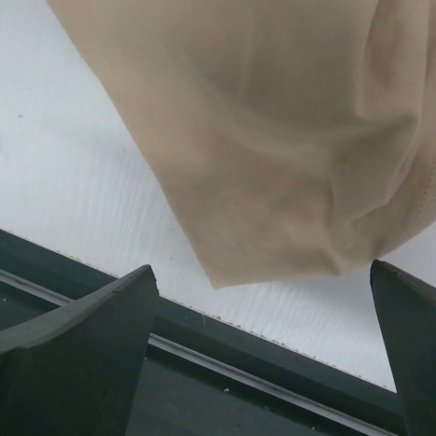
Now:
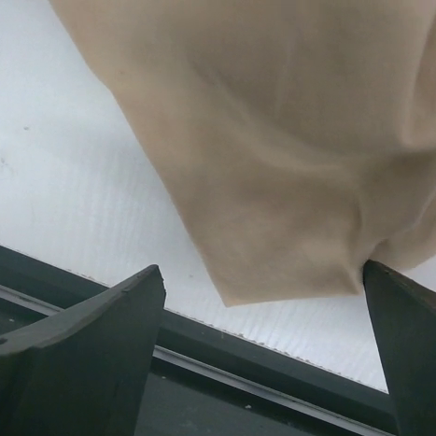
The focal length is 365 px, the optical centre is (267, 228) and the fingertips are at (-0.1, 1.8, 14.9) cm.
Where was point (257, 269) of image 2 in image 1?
[241, 251]
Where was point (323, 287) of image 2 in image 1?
[305, 268]
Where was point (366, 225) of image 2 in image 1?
[338, 202]
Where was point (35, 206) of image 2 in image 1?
[29, 190]
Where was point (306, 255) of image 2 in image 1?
[288, 236]
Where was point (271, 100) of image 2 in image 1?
[237, 79]
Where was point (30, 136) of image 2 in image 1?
[24, 124]
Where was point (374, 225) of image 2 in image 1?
[346, 202]
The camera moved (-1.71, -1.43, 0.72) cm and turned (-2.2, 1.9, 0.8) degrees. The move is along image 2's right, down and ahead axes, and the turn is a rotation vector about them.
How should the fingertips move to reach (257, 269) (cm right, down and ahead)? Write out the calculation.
Same point in image 1: (241, 251)
Lens distortion: small
Without the rotation = (241, 251) rotated by (2.2, -1.9, -0.8) degrees = (229, 237)
Shift in y = 237 - 269 = -32 px
Pixels from centre = 237 - 228 = 9 px
Depth = (focal length * move down - pixels from centre * move ahead) / shift = (365 * (-1.43) - 9 * 0.72) / (-32) = (-521.95 - 6.48) / (-32) = -528.43 / (-32) = 16.5 cm
Right of the camera = (x - centre x) * depth / focal length = (257 - 267) * 16.5 / 365 = -0.5 cm
Down from the camera = (y - centre y) * depth / focal length = (269 - 228) * 16.5 / 365 = 1.9 cm
Offset = (right, down, depth) - fingertips = (-0.5, 1.9, 16.5) - (-0.1, 1.8, 14.9) = (-0.4, 0.1, 1.6) cm
Would the fingertips close on that exact spot? maybe
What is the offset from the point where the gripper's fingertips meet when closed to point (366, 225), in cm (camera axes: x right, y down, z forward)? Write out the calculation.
Same point in image 1: (338, 202)
Lens distortion: small
Without the rotation = (338, 202) rotated by (2.2, -1.9, -0.8) degrees = (325, 187)
Shift in x = 325 - 366 = -41 px
Pixels from centre = 325 - 267 = 58 px
Depth = (focal length * move right - pixels from centre * move ahead) / shift = (365 * (-1.71) - 58 * 0.72) / (-41) = (-624.15 - 41.76) / (-41) = -665.91 / (-41) = 16.2 cm
Right of the camera = (x - centre x) * depth / focal length = (366 - 267) * 16.2 / 365 = 4.4 cm
Down from the camera = (y - centre y) * depth / focal length = (225 - 228) * 16.2 / 365 = -0.1 cm
Offset = (right, down, depth) - fingertips = (4.4, -0.1, 16.2) - (-0.1, 1.8, 14.9) = (4.5, -1.9, 1.3) cm
Would the fingertips close on that exact spot? no
